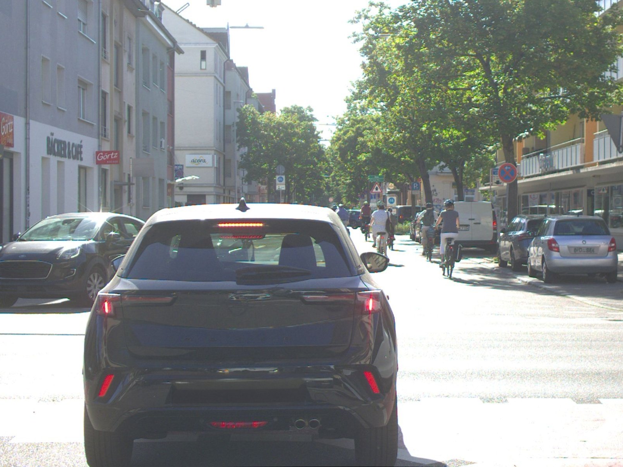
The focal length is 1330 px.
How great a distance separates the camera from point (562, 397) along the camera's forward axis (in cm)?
1069

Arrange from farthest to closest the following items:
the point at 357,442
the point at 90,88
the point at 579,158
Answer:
the point at 579,158, the point at 90,88, the point at 357,442

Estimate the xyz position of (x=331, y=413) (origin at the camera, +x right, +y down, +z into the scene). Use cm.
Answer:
(11, 93, 698)

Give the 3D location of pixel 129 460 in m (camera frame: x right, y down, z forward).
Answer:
(-1.00, 1.24, 7.36)

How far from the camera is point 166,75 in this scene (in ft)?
208

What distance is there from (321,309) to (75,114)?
114 ft

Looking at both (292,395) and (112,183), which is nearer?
(292,395)

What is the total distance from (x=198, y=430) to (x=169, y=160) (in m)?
57.3

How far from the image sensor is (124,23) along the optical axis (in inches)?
1987

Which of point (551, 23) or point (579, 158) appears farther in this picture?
point (579, 158)

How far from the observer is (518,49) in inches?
1414

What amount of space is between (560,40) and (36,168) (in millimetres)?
15202

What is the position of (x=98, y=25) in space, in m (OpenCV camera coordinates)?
(-7.35, -7.13, 46.09)

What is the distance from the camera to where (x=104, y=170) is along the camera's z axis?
46.3 metres

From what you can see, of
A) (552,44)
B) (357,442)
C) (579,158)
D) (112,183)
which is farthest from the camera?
(579,158)

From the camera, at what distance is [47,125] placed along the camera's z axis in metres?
36.8

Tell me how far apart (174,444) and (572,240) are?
21676 mm

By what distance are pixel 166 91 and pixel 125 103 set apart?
38.6 feet

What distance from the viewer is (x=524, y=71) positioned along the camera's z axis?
39.1m

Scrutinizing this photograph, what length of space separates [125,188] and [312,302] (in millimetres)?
44111

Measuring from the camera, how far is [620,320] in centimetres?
1867

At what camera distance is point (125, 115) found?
50.5 meters

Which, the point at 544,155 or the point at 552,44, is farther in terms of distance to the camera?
the point at 544,155
